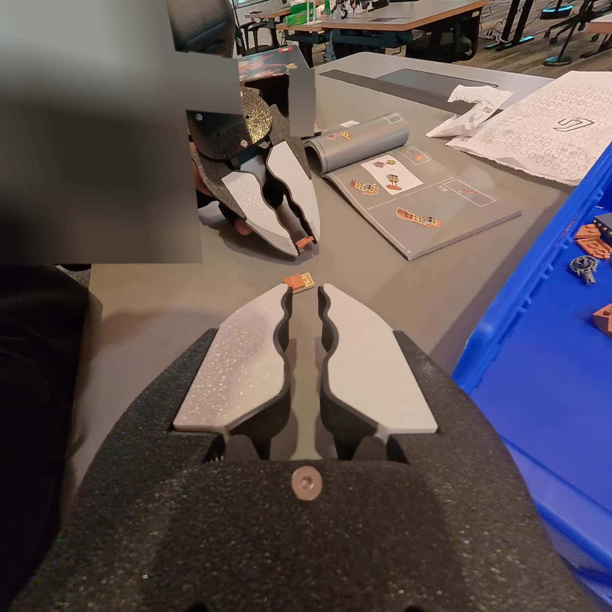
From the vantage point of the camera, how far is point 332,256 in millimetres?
252

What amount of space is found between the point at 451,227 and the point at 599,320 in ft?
0.422

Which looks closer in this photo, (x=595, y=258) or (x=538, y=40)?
(x=595, y=258)

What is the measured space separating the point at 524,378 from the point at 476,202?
0.191 meters

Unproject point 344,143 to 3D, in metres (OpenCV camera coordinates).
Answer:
(0.050, -0.209, 0.329)

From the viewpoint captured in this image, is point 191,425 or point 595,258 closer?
point 191,425

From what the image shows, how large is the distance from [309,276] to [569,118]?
13.68 inches

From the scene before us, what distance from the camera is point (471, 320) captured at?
18.8 centimetres

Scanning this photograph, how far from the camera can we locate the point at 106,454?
0.057 metres

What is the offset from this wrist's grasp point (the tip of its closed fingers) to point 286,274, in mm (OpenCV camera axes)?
(-18, -21, 103)

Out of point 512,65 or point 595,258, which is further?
point 512,65

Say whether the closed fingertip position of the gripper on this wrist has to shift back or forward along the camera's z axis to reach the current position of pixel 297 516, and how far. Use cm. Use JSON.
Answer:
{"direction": "back", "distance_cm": 9.9}

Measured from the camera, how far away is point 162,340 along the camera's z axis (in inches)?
8.74

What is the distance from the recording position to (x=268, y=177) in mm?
237

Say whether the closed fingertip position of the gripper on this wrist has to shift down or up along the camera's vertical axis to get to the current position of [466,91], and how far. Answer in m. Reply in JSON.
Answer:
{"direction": "up", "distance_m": 0.294}

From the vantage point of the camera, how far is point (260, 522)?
4.4cm

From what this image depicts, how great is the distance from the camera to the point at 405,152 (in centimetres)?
33.3

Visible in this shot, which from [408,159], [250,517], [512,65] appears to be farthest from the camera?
[512,65]

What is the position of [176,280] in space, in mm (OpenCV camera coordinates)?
(-134, -26, 266)

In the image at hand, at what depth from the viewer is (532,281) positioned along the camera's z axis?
0.091 meters

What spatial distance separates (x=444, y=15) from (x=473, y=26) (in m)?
0.465

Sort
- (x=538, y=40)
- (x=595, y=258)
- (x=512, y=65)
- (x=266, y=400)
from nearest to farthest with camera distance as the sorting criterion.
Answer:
1. (x=266, y=400)
2. (x=595, y=258)
3. (x=512, y=65)
4. (x=538, y=40)

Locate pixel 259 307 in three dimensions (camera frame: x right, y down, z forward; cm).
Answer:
(-1.9, 0.1, 10.6)

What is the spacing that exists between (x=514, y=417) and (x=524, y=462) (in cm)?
6.4

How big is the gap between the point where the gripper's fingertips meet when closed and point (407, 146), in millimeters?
318

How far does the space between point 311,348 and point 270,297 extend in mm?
91

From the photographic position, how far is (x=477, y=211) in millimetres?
256
